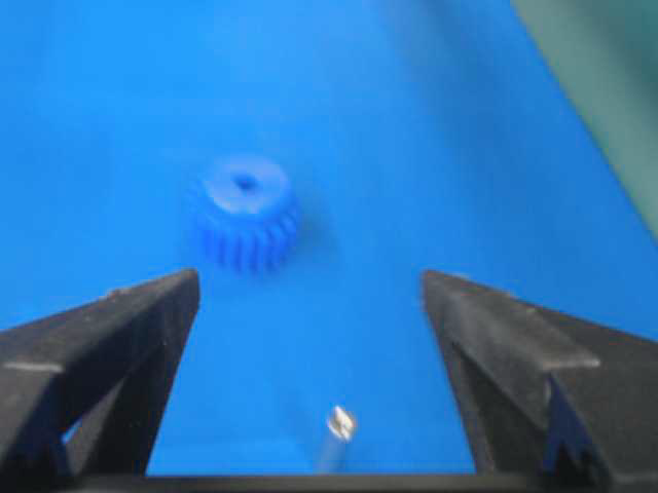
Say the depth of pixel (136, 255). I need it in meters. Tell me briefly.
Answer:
Estimated at 0.389 m.
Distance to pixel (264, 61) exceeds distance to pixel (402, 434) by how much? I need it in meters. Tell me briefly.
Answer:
Pixel (264, 61) is 0.232 m farther back.
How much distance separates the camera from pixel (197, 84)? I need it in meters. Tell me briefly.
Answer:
Close to 0.525 m.
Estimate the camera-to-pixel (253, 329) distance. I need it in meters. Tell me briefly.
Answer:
Somewhere near 0.362 m.
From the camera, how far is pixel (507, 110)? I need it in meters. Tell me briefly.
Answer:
Approximately 0.556 m.
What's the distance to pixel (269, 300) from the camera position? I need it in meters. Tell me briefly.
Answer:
Pixel (269, 300) sits about 0.378 m away.
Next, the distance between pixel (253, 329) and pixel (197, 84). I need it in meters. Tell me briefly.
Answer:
Roughly 0.247 m.
